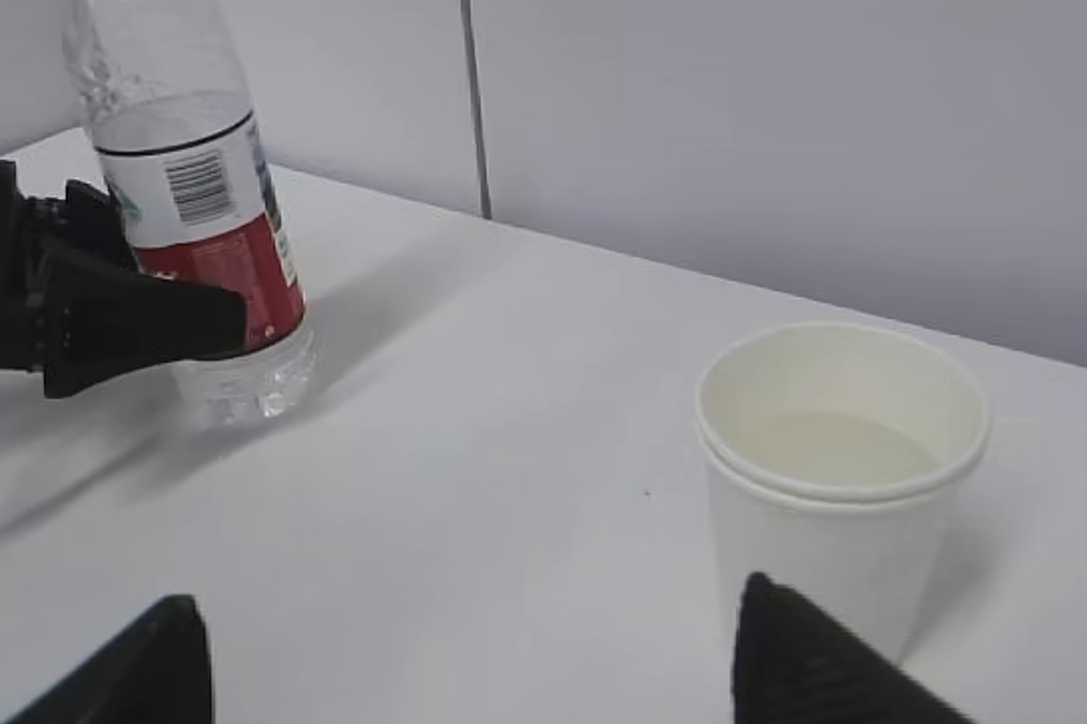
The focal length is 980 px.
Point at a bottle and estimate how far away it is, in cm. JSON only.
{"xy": [154, 70], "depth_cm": 34.8}
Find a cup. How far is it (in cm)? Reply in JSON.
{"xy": [842, 433], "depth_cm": 27.8}
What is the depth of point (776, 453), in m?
0.27
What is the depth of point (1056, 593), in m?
0.30
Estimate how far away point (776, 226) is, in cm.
48.9
